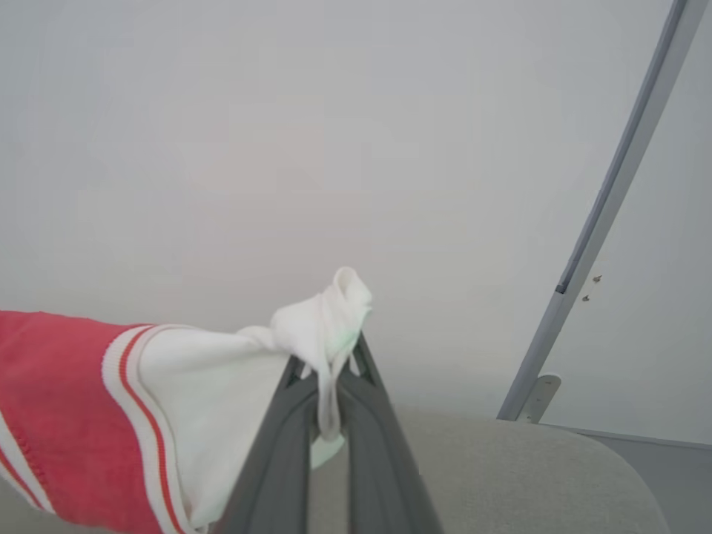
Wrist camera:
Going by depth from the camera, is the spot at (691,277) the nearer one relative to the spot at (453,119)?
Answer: No
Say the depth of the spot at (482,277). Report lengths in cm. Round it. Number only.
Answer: 54
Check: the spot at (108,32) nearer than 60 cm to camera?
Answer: Yes
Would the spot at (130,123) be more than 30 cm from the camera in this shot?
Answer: Yes
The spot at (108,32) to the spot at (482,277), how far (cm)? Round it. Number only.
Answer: 56
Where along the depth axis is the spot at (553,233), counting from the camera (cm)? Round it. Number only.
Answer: 49
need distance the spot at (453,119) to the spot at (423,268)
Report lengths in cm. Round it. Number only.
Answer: 21
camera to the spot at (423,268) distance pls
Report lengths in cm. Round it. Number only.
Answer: 54
